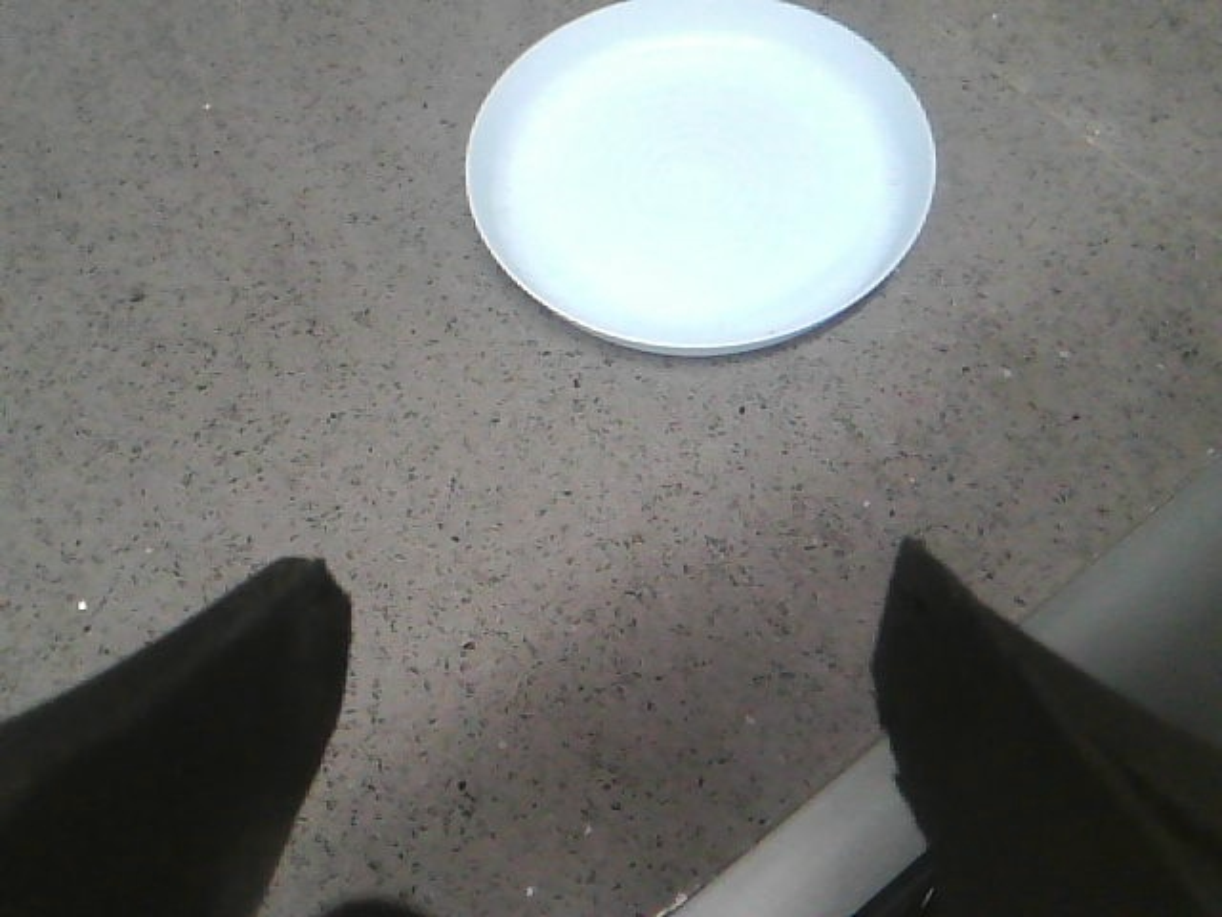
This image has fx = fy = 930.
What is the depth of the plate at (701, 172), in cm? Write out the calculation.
True span ≈ 18.1 cm
Edge pixels: (466, 177), (934, 177)
Span in pixels = 934 - 466 = 468 px
Depth = focal length · true span / span in pixels = 930 · 18.1 / 468 = 36.0 cm
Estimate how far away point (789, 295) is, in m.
0.353
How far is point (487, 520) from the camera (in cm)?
32.2
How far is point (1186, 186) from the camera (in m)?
0.373
